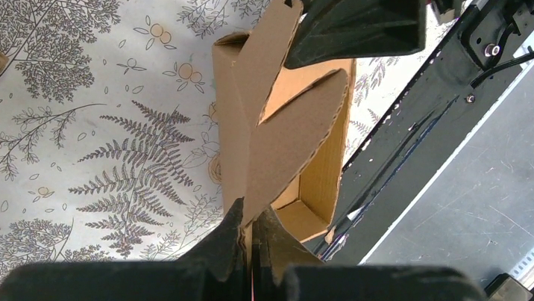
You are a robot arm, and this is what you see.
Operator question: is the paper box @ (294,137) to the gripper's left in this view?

no

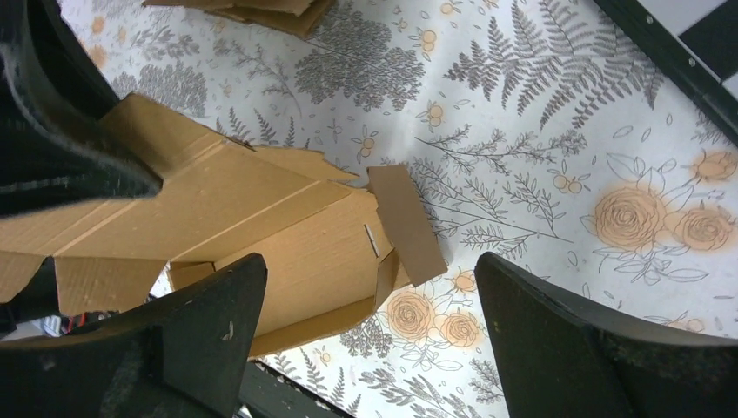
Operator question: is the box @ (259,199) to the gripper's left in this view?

yes

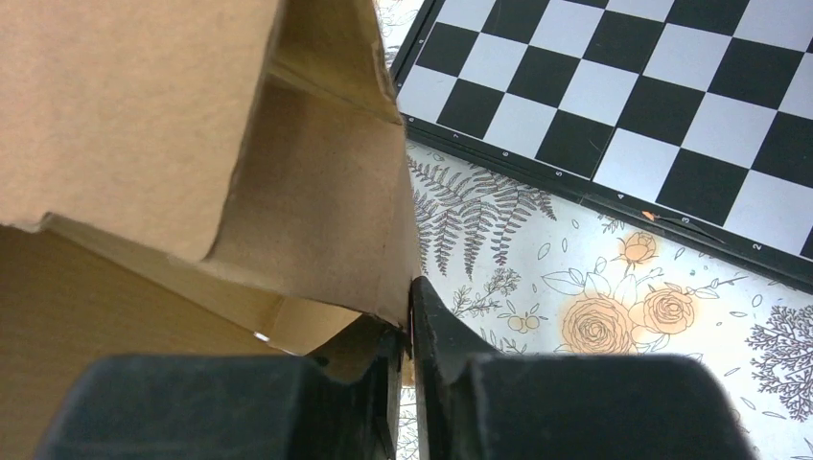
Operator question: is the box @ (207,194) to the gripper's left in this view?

yes

